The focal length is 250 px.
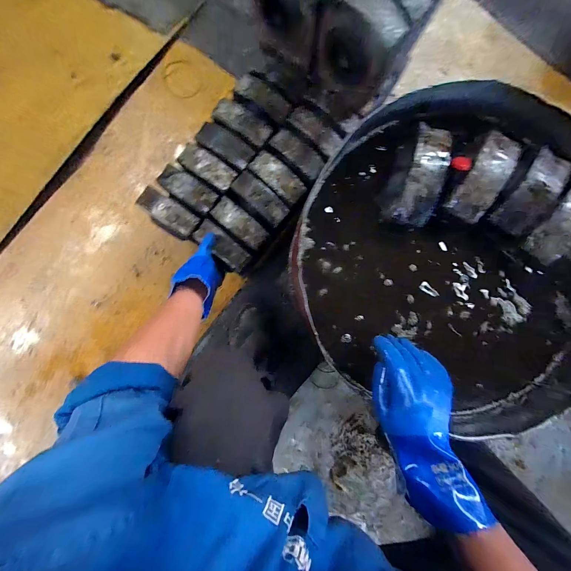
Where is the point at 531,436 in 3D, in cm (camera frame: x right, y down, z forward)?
(84.3, 51.5, 86.9)

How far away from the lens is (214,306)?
81.5cm

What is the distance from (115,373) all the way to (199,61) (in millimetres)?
960

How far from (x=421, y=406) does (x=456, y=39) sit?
1160 mm

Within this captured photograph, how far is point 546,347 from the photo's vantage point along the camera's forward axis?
1.599 ft

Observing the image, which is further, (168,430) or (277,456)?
(277,456)

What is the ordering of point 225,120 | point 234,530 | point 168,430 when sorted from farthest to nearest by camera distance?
point 225,120, point 168,430, point 234,530

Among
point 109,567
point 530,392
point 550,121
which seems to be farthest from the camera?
point 530,392

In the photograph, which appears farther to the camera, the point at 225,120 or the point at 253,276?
the point at 253,276

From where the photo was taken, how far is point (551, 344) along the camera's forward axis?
48.4 cm

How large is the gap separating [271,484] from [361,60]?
28.57 inches

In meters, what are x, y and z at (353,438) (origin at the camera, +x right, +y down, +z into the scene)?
(0.214, 0.483, 0.801)

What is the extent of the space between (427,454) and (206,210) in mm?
660

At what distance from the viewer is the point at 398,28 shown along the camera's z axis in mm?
471

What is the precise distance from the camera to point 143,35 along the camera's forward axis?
2.707 feet

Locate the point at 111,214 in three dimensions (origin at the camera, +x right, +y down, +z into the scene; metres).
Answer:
(-0.573, -0.232, 0.838)

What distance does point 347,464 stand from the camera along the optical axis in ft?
2.643

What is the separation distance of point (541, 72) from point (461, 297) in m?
0.992

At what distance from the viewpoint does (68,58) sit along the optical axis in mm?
813

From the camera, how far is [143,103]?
2.694 ft

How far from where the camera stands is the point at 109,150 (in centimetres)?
83.9

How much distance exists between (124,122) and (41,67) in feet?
1.017
